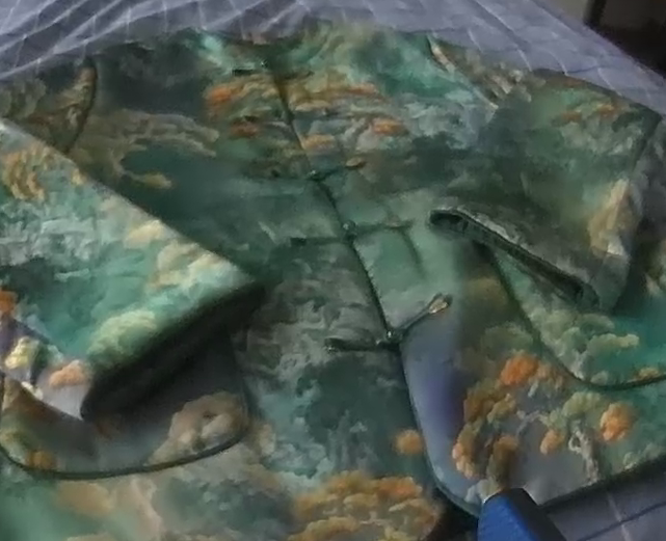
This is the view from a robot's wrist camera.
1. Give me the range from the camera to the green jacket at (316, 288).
16.1 inches
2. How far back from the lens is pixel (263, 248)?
17.1 inches
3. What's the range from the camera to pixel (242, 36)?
29.4 inches
